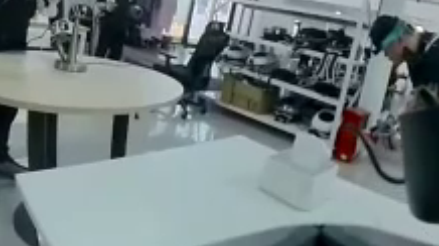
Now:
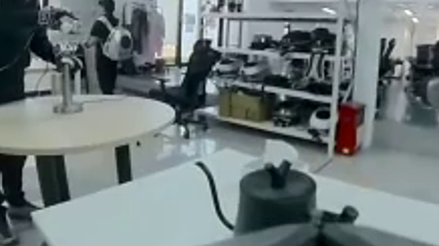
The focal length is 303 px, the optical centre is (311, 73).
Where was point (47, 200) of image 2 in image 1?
[33, 160]
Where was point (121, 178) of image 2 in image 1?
[115, 150]
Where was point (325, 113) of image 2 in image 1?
[328, 116]
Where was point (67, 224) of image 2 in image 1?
[53, 194]
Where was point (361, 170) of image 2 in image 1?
[359, 176]
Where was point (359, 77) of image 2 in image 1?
[368, 85]
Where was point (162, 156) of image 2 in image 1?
[154, 133]
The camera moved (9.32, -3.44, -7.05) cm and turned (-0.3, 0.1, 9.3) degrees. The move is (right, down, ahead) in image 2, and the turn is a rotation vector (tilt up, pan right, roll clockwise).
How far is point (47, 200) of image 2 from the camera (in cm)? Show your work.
Same point in image 1: (33, 160)
Lens distortion: too large to triangulate
Depth by eye ≈ 97.7 cm
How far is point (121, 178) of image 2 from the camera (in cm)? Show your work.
Same point in image 1: (115, 150)
Lens distortion: too large to triangulate
Depth by eye ≈ 135.5 cm
